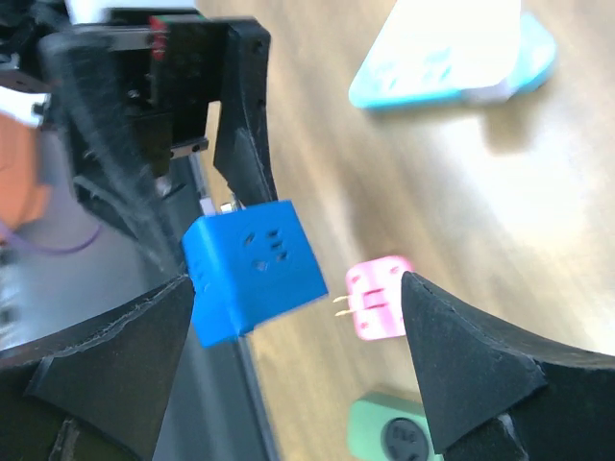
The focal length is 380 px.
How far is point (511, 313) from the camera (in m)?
0.283
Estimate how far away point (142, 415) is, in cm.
10.5
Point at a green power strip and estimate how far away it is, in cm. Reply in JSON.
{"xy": [387, 426], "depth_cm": 29.1}
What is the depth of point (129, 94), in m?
0.196
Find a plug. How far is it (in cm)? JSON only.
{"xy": [253, 266], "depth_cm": 18.8}
